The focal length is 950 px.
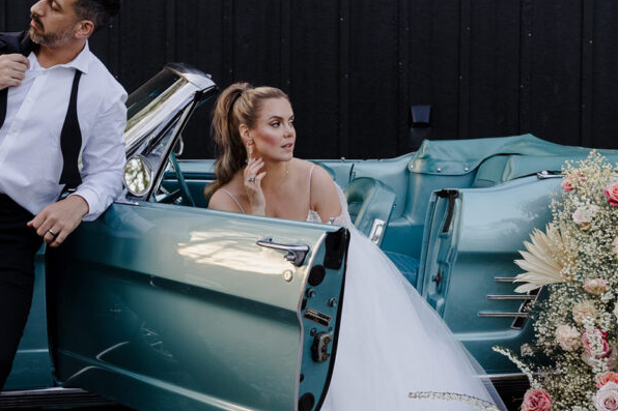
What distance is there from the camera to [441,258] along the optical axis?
3372mm

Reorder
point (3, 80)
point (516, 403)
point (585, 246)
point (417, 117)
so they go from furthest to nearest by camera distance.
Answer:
point (417, 117), point (516, 403), point (585, 246), point (3, 80)

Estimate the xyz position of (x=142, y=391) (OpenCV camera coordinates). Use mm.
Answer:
(-487, 546, 2751)

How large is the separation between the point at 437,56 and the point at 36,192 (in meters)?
4.01

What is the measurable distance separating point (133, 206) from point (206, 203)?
116 cm

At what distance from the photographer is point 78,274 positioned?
2.91 m

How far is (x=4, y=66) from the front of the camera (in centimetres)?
260

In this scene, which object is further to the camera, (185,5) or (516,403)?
(185,5)

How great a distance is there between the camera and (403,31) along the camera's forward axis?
6.20m

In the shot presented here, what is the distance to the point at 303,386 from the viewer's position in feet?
7.94

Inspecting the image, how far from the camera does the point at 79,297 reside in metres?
2.90

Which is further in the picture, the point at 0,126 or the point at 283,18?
the point at 283,18

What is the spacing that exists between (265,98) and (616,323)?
4.73 ft

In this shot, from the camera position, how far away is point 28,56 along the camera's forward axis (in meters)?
2.74

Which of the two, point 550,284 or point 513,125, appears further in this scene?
point 513,125

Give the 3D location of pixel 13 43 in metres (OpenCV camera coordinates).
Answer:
(-0.84, -0.46, 2.72)

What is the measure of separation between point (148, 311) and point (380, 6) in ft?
12.9

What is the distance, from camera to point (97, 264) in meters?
2.85

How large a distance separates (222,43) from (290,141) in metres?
2.80

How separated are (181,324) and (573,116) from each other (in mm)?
4355

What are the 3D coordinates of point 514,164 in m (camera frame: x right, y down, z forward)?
(0.82, -0.16, 3.77)

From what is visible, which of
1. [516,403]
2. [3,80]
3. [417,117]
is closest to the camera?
[3,80]

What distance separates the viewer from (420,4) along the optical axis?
6209 millimetres
